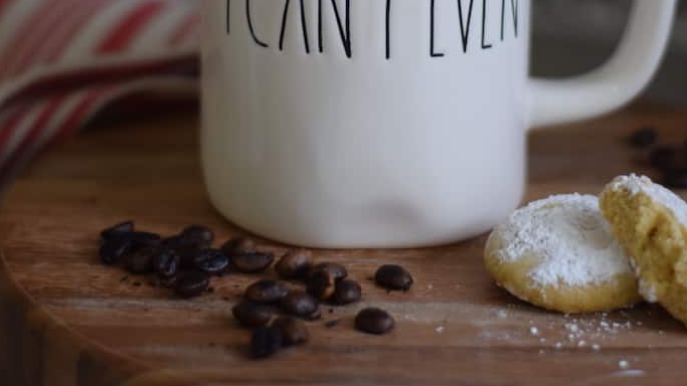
Quick one: is the powdered sugar cookie located at (561, 257) under 2 centimeters wide?

nope

